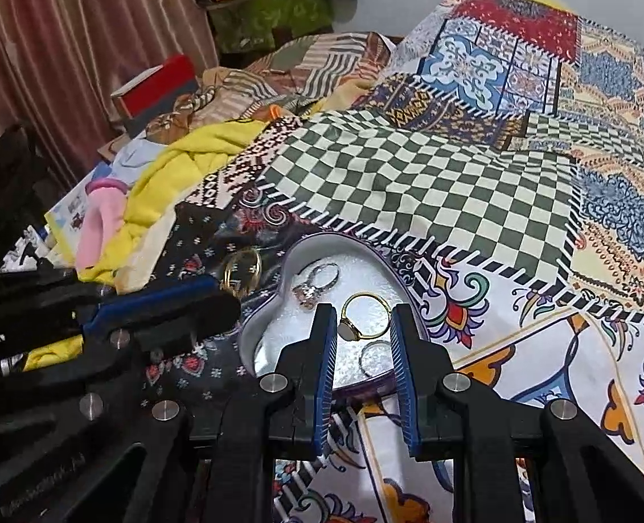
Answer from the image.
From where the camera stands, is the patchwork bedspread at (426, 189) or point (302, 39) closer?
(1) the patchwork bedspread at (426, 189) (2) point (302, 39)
1
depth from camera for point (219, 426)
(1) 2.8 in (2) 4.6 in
1
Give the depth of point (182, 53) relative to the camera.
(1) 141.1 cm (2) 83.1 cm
1
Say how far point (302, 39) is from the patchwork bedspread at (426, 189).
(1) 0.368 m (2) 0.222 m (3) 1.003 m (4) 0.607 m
3
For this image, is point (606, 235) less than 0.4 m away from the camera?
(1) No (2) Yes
2
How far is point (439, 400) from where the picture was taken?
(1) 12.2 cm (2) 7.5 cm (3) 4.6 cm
2
